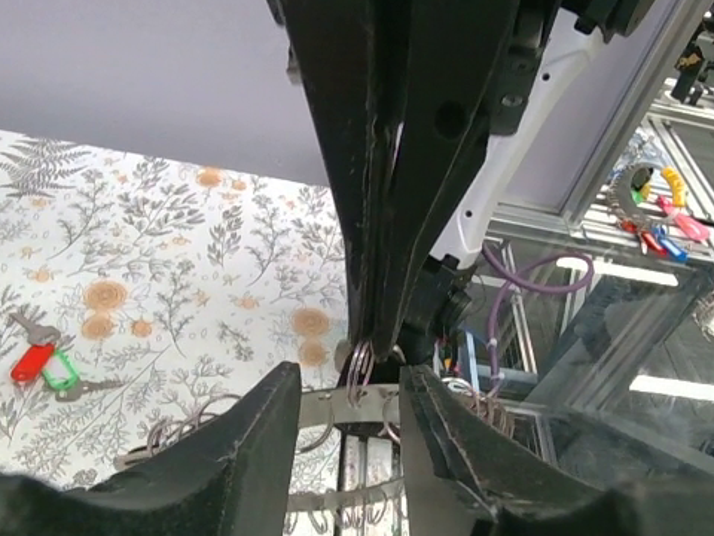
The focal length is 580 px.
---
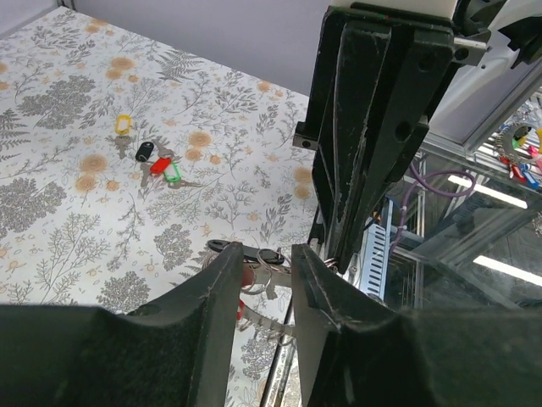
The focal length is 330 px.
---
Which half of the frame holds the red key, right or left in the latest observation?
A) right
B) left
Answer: B)
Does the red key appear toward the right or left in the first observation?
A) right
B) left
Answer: B)
